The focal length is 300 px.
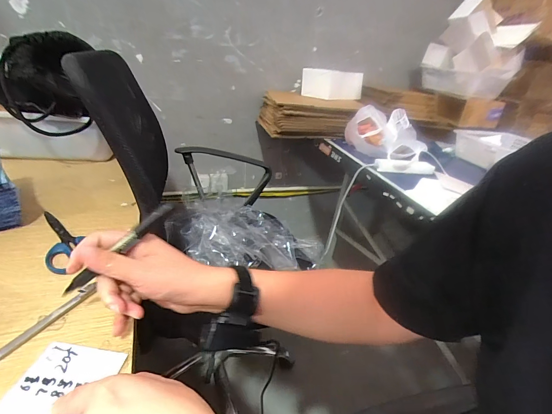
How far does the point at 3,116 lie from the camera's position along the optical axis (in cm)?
67.6

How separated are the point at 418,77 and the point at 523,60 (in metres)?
0.44

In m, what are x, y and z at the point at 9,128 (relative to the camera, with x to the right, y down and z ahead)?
(-0.629, -0.186, 0.704)

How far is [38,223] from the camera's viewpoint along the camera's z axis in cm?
51.6

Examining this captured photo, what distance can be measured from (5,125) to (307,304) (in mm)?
810

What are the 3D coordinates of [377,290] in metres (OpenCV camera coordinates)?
(0.135, 0.110, 0.396)

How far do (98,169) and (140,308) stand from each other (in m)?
0.55

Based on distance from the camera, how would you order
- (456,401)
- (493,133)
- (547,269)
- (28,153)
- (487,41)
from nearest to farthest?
(547,269) < (456,401) < (28,153) < (487,41) < (493,133)

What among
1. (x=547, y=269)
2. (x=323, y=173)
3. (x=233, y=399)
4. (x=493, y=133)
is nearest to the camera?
(x=547, y=269)

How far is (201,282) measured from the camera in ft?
1.12

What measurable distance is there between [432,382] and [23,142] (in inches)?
56.20

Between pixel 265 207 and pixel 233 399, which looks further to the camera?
pixel 265 207

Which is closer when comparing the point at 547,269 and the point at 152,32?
the point at 547,269

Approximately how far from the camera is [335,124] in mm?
1206

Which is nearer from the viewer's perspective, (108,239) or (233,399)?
(108,239)

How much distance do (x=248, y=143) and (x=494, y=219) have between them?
129.5 cm

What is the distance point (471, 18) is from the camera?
3.988 feet

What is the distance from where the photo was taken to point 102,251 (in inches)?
11.97

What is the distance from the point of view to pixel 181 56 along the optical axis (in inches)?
49.34

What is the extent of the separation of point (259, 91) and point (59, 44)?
88.6 cm

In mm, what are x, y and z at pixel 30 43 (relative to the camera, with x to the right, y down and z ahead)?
(-500, -334, 608)

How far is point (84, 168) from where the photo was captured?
0.73 metres

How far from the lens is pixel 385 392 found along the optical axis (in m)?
1.03
